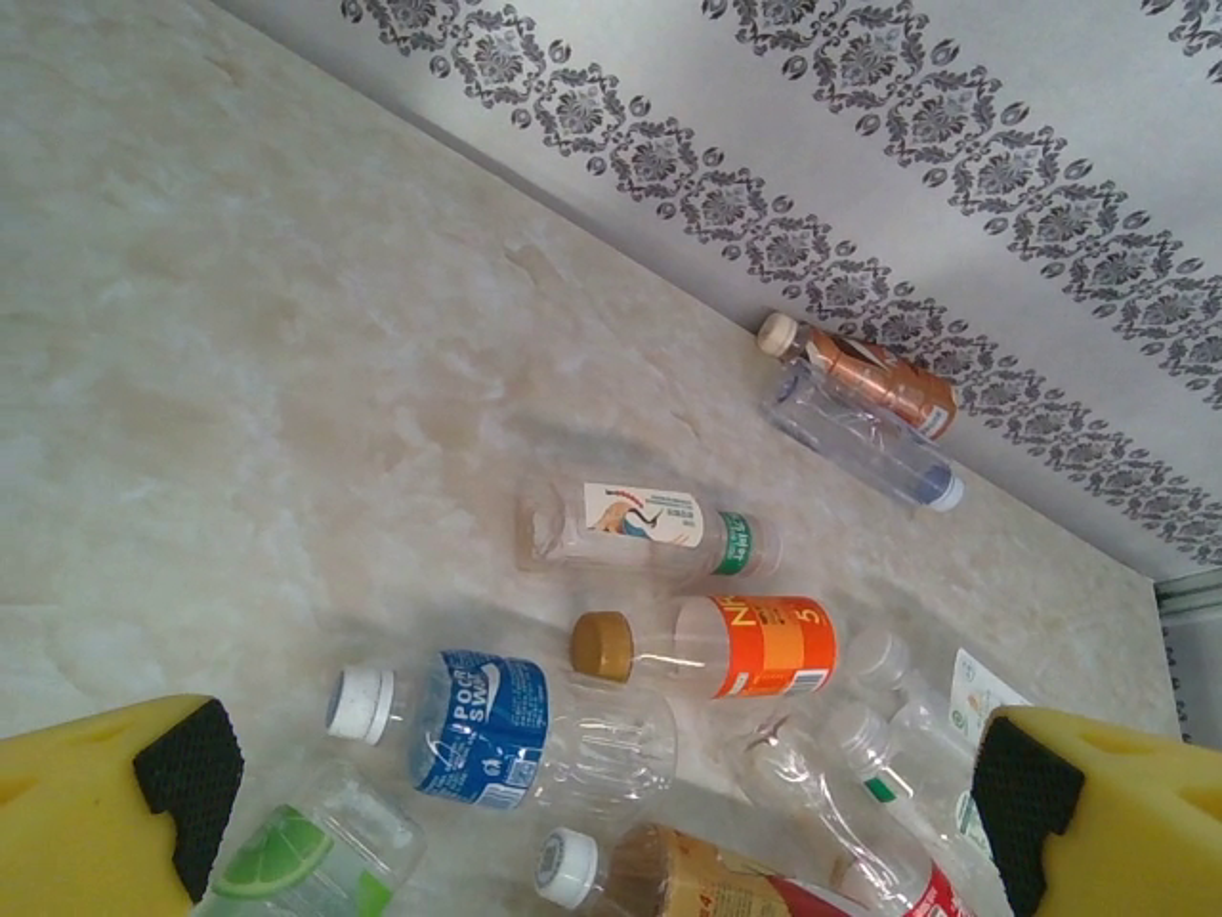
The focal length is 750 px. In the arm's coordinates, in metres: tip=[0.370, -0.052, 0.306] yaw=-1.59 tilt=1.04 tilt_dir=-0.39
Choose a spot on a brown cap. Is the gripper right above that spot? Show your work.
Brown cap: at (604, 646)
Where the gripper would land: (239, 814)
Offset right in the picture ≈ 0.151 m
Offset up in the picture ≈ 0.084 m
Picture right, in the arm's axes = (cos(yaw), sin(yaw)) = (cos(-1.59), sin(-1.59)) = (-0.019, -1.000)
Picture up, in the arm's axes = (-sin(yaw), cos(yaw)) = (1.000, -0.019)
Move = offset right × picture right + offset up × picture up = 0.151 × (-0.019, -1.000) + 0.084 × (1.000, -0.019) = (0.081, -0.153) m
Target = tip + move = (0.370, -0.052) + (0.081, -0.153) = (0.451, -0.205) m
Length of the move = √(0.081² + (-0.153)²) = 0.173 m
Lined up (within 0.02 m)? 0.173 ≥ 0.02, so no
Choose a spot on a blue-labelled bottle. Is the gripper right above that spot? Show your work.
Blue-labelled bottle: at (478, 726)
Where the gripper would land: (239, 814)
Offset right in the picture ≈ 0.078 m
Offset up in the picture ≈ 0.036 m
Picture right, in the arm's axes = (cos(yaw), sin(yaw)) = (cos(-1.59), sin(-1.59)) = (-0.019, -1.000)
Picture up, in the arm's axes = (-sin(yaw), cos(yaw)) = (1.000, -0.019)
Move = offset right × picture right + offset up × picture up = 0.078 × (-0.019, -1.000) + 0.036 × (1.000, -0.019) = (0.035, -0.079) m
Target = tip + move = (0.370, -0.052) + (0.035, -0.079) = (0.405, -0.131) m
Length of the move = √(0.035² + (-0.079)²) = 0.086 m
Lined up (within 0.02 m)? 0.086 ≥ 0.02, so no
